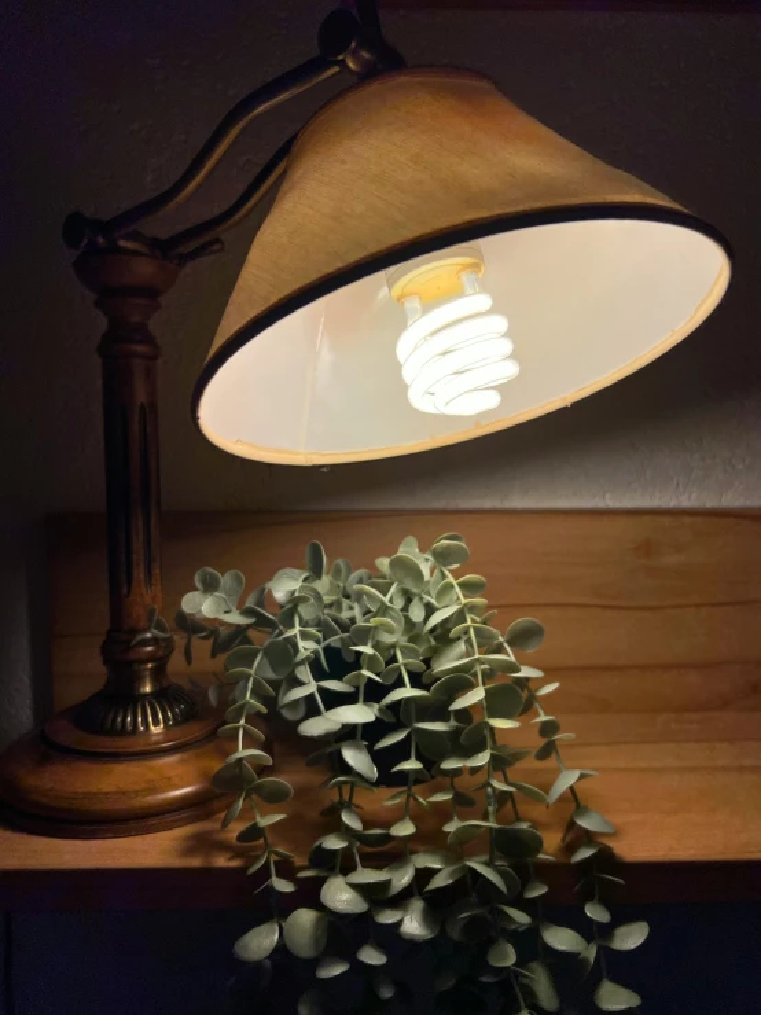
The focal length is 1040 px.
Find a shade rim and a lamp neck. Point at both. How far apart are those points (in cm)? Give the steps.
Shade rim: pixel (422, 250), depth: about 46.3 cm
Lamp neck: pixel (128, 482), depth: about 67.7 cm
Offset in the image plane: about 20.7 cm
Depth offset = 67.7 - 46.3 = 21.4 cm
Distance = sqrt(offset in the image plane^2 + depth offset^2) = sqrt(20.7^2 + 21.4^2) = 29.8 cm
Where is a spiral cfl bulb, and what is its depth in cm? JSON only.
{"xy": [455, 352], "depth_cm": 60.0}
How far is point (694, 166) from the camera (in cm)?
85.4
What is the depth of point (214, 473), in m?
0.85
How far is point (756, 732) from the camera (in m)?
0.84
